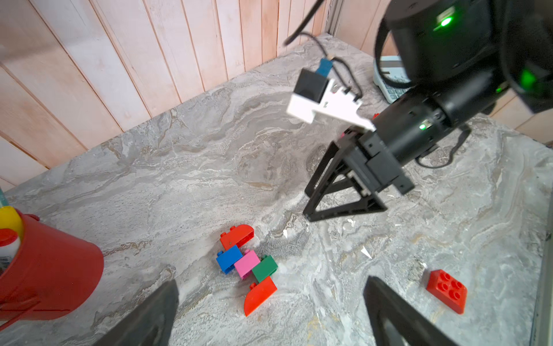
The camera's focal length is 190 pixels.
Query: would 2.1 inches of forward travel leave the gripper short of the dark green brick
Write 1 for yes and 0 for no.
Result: 1
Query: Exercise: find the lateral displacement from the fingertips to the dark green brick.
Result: left 0.3 inches
